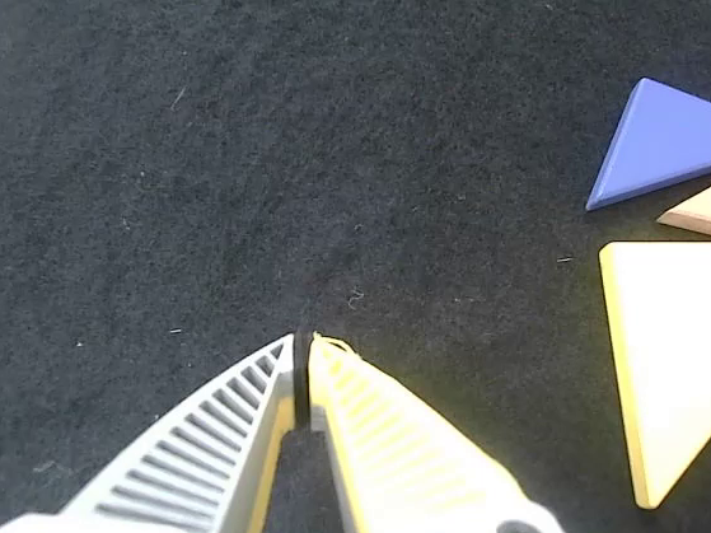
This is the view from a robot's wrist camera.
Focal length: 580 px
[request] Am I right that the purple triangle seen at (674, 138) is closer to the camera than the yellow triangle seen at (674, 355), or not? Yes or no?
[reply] no
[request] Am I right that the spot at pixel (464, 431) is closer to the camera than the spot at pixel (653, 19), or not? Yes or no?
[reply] yes
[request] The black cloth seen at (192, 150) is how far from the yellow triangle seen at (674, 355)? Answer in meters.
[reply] 0.143m
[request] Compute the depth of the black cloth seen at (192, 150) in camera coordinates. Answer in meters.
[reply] 0.174m
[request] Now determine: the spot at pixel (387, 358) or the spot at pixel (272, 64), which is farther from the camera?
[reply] the spot at pixel (272, 64)
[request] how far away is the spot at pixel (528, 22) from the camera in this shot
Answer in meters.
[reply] 0.193m
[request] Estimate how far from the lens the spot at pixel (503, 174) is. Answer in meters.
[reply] 0.174m
